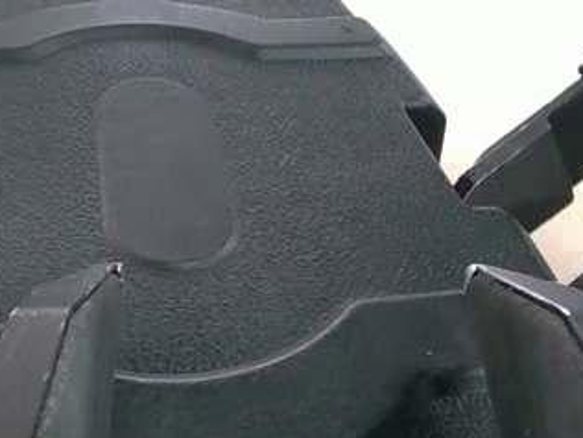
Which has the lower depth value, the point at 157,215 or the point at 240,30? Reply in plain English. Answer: The point at 157,215 is closer.
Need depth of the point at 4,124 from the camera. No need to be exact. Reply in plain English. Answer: Somewhere near 142 mm.
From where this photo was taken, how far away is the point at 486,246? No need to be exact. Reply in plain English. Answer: The camera is 133 mm from the point at 486,246.
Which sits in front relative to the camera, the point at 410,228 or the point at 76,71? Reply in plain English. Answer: Should be the point at 410,228.
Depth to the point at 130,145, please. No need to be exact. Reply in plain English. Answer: I'd estimate 143 mm.
